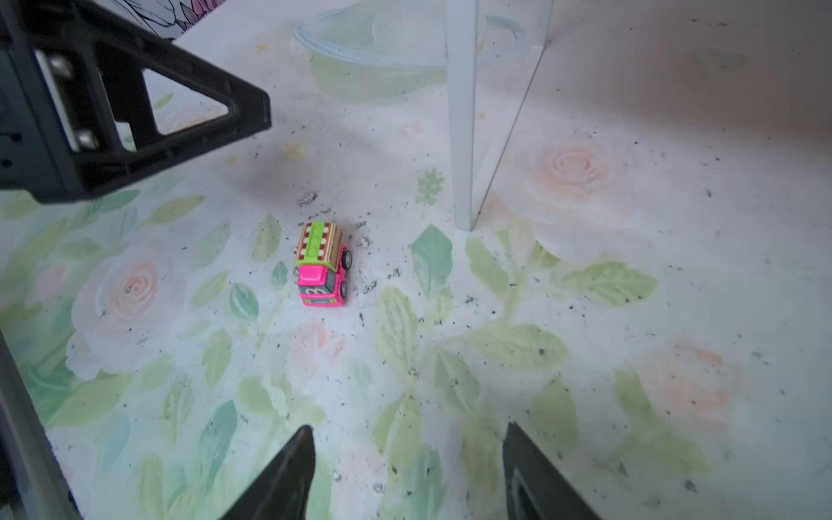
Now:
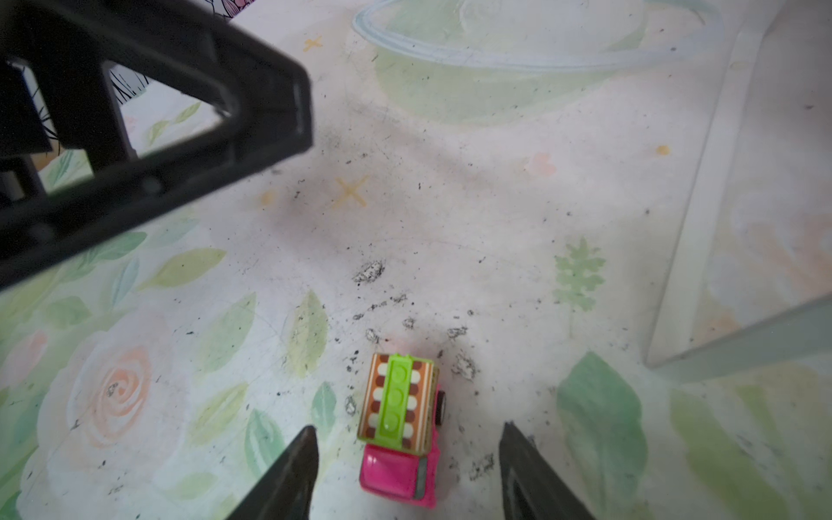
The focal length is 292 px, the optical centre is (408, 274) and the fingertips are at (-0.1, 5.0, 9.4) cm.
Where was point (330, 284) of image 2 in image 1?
[282, 207]
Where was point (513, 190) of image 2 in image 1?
[397, 143]
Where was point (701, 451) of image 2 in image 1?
[476, 261]
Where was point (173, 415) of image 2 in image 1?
[177, 295]
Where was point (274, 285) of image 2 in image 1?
[243, 213]
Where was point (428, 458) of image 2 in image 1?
[336, 273]
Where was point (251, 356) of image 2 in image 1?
[230, 255]
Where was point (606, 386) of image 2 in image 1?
[436, 239]
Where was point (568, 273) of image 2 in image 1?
[424, 187]
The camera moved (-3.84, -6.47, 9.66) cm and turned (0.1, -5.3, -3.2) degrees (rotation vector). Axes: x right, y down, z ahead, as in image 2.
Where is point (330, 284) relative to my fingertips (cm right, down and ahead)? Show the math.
Match in image 1: (282, 207)
Lens distortion: small, but non-square pixels can throw off triangulation
Estimated depth ≈ 16.8 cm
Right of the camera = (x - centre x) · depth / focal length = (330 - 408) · 16.8 / 292 = -4.5 cm
Down from the camera = (y - centre y) · depth / focal length = (284 - 274) · 16.8 / 292 = 0.6 cm
Offset = (right, down, depth) - fingertips = (-4.5, 0.6, 16.8) - (-0.1, 5.0, 9.4) = (-4.4, -4.4, 7.4) cm
Between the fingers? no
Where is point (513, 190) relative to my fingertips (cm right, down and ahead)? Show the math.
Match in image 1: (397, 143)
Lens distortion: small
Corrected for the turn = (397, 143) rotated by (-0.1, 5.3, 3.2) degrees = (431, 144)
Shift in x = 431 - 513 = -82 px
Pixels from centre = 431 - 408 = 23 px
Depth = (focal length · move right - pixels from centre · move ahead) / shift = (292 · (-3.84) - 23 · 9.66) / (-82) = (-1121.28 - 222.18) / (-82) = -1343.46 / (-82) = 16.4 cm
Right of the camera ≈ 5.9 cm
Down from the camera ≈ -4.4 cm
Offset = (right, down, depth) - fingertips = (5.9, -4.4, 16.4) - (-0.1, 5.0, 9.4) = (6.0, -9.4, 7.0) cm
Between the fingers? no
